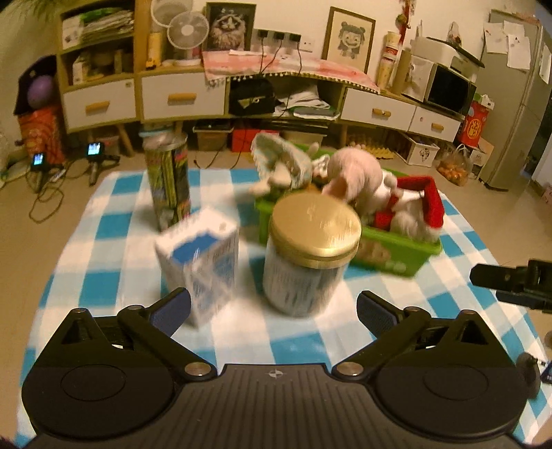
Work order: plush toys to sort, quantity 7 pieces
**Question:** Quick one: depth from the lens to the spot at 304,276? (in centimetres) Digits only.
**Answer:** 21.3

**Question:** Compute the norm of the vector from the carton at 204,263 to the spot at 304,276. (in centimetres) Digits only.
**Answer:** 8.2

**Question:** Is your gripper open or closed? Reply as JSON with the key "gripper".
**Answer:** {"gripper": "open"}

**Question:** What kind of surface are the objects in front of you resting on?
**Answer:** A blue-and-white patterned tabletop

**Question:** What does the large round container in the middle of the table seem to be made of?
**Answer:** It seems to be made of metal.

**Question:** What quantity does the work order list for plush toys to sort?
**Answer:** The work order lists 7 pieces.

